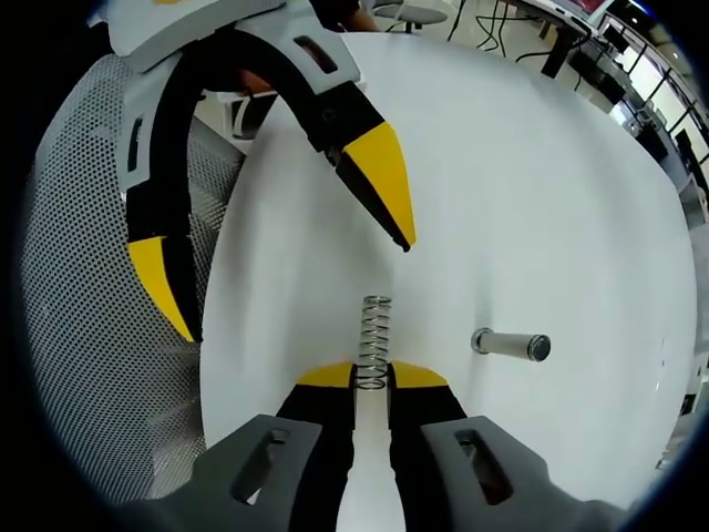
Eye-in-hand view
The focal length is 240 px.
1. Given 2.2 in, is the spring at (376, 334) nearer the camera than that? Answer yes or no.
No
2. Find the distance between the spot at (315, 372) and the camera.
3.7 in
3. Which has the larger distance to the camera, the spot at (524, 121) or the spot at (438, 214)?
The spot at (524, 121)
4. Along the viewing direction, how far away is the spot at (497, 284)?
5.4 in
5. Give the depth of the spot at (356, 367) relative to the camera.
4.2 in
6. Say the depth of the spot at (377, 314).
5.1 in
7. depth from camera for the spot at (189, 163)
5.0 in
